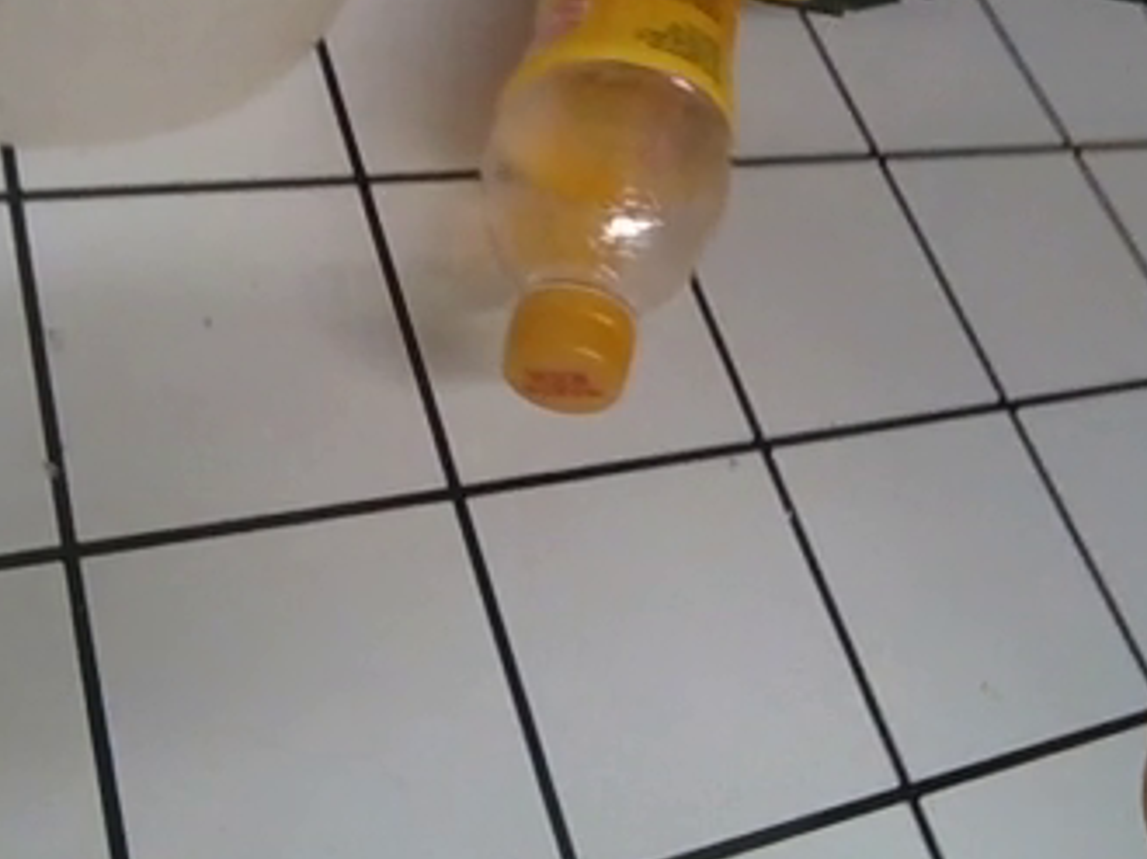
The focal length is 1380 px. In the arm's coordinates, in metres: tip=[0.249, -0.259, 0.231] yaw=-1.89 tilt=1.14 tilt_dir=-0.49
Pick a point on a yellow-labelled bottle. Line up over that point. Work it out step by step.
Yellow-labelled bottle: at (613, 126)
Spot straight below the gripper: below the picture
Gap right in the picture ≈ 0.093 m
Gap up in the picture ≈ 0.199 m
Picture right, in the arm's axes = (cos(yaw), sin(yaw)) = (cos(-1.89), sin(-1.89)) = (-0.314, -0.949)
Picture up, in the arm's axes = (-sin(yaw), cos(yaw)) = (0.949, -0.314)
Move = gap right · picture right + gap up · picture up = 0.093 · (-0.314, -0.949) + 0.199 · (0.949, -0.314) = (0.160, -0.151) m
Goal = tip + move = (0.249, -0.259) + (0.160, -0.151) = (0.409, -0.410) m
Length of the move = √(0.160² + (-0.151)²) = 0.220 m
Already lined up (within 0.02 m)? 0.220 ≥ 0.02, so no
